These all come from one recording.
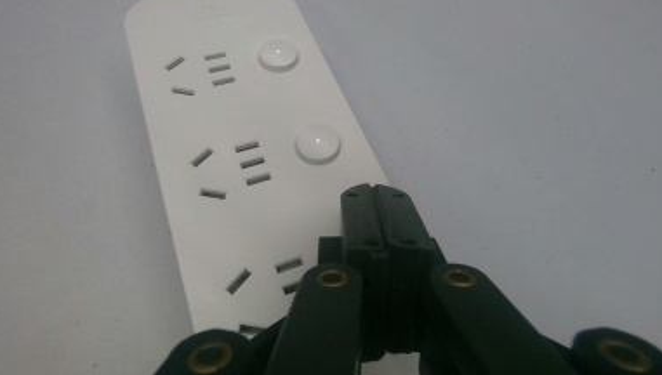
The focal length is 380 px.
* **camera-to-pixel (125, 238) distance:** 13.5 cm
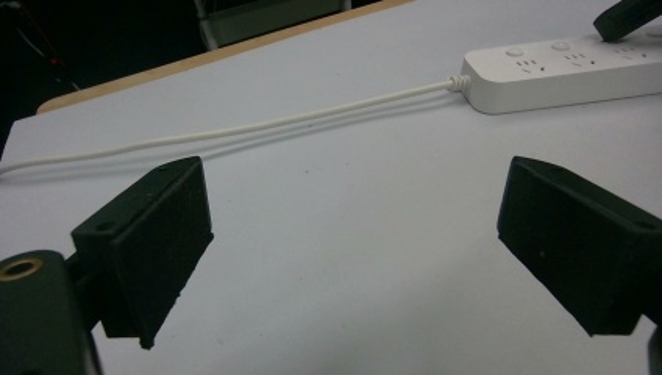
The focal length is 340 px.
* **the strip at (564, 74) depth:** 27.8 cm
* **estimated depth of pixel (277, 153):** 29.5 cm
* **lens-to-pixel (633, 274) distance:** 6.5 cm
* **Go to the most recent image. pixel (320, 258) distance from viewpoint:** 21.1 cm
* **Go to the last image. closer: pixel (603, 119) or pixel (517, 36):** pixel (603, 119)
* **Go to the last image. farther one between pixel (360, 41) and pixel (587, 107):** pixel (360, 41)
